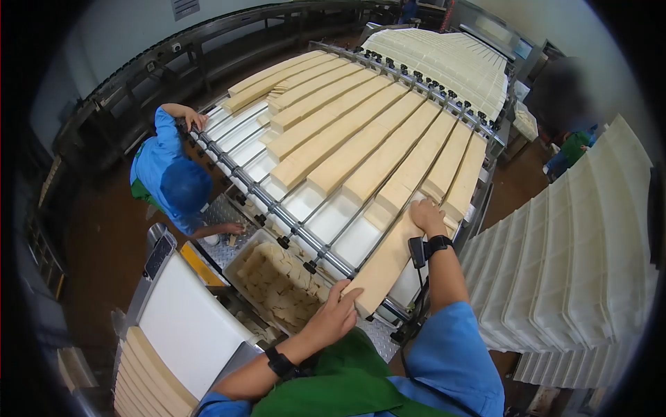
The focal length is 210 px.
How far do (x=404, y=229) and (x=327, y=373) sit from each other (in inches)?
15.37

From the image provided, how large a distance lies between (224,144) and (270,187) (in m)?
0.284

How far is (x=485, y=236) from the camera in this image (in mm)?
1091

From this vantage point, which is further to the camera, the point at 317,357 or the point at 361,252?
the point at 361,252

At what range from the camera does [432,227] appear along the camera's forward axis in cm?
46.7

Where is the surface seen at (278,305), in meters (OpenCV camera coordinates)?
(-0.378, 0.542, 1.178)

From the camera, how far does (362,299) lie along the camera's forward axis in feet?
1.307

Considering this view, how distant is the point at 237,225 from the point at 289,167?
83.0 centimetres

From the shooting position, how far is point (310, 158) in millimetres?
619

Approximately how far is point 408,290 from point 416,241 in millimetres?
163

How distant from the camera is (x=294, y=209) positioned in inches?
23.15

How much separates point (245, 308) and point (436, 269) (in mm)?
1297

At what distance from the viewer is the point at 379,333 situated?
4.168ft

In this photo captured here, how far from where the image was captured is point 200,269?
1.315 meters

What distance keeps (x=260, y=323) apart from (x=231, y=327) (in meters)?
0.788

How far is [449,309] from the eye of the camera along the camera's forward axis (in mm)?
329

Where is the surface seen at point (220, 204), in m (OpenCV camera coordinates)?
(-0.864, -0.077, 1.361)

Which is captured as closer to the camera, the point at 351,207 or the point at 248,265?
the point at 351,207

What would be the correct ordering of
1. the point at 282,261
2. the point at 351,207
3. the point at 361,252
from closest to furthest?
the point at 361,252
the point at 351,207
the point at 282,261

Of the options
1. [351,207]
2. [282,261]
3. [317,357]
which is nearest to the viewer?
[317,357]

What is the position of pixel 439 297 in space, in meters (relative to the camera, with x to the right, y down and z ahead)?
(0.198, 0.163, 0.370)

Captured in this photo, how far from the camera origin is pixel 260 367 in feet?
0.929

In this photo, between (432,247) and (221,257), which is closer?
(432,247)
